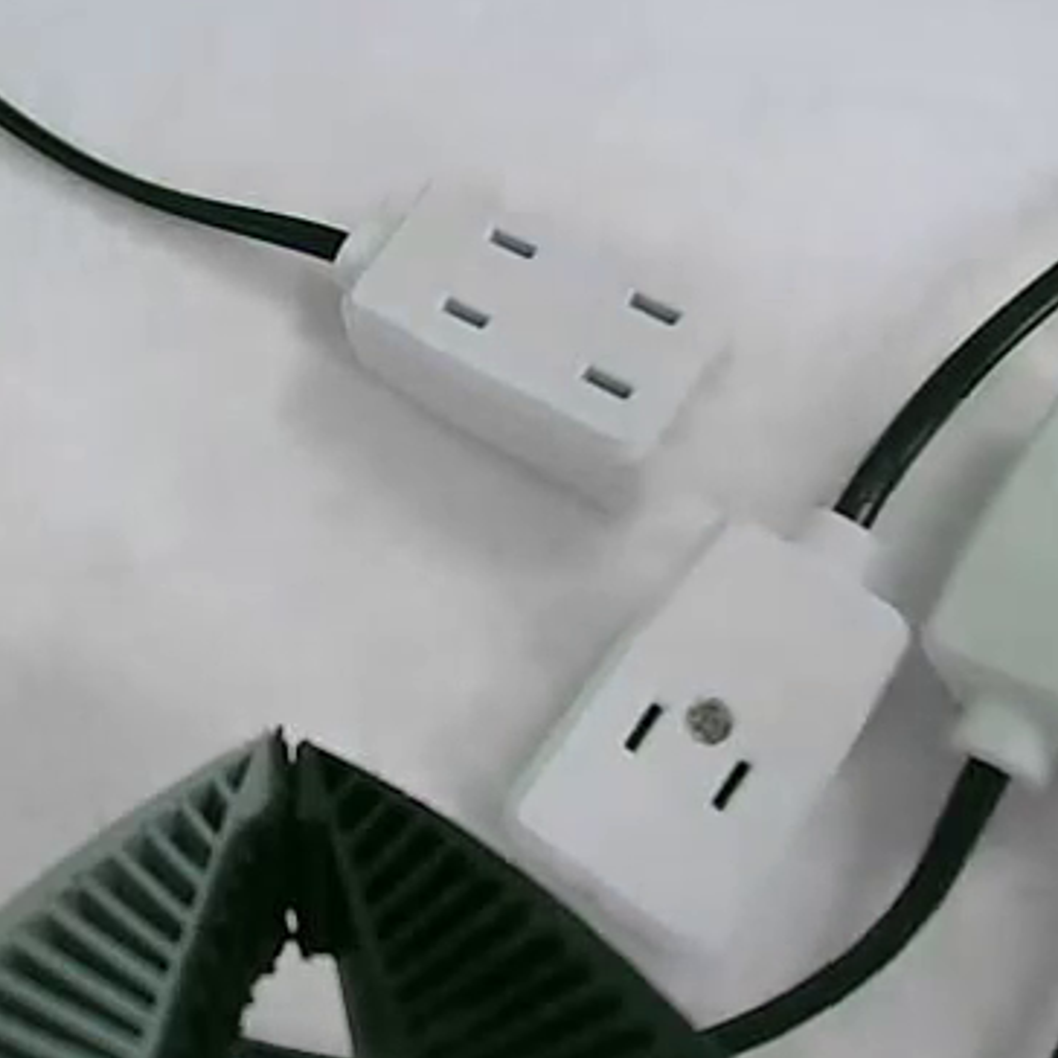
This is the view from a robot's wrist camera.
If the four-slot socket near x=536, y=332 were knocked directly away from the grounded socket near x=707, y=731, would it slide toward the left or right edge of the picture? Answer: left
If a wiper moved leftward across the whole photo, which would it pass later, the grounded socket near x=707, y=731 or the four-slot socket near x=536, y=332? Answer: the four-slot socket
